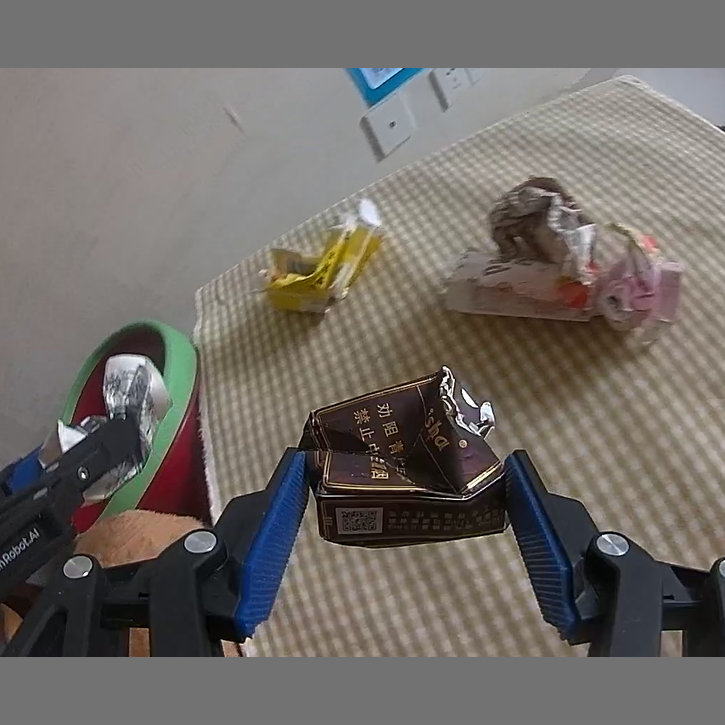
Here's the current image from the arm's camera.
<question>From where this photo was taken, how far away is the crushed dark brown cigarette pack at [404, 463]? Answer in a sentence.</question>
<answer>I'd estimate 11.9 cm.</answer>
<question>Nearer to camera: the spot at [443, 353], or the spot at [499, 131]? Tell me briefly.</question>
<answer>Closer: the spot at [443, 353]</answer>
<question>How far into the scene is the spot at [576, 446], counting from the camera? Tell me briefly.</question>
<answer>21.5 cm from the camera.</answer>
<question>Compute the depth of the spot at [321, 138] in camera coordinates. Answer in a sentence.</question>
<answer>The spot at [321, 138] sits about 60.1 cm away.</answer>
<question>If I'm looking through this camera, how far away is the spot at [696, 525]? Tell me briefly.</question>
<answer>16.2 cm.</answer>
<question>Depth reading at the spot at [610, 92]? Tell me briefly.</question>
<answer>Estimated at 33.4 cm.</answer>
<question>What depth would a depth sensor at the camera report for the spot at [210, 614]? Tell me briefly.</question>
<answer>Depth: 6.4 cm.</answer>
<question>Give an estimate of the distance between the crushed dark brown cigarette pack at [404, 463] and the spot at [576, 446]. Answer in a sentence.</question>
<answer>They're about 14.3 cm apart.</answer>
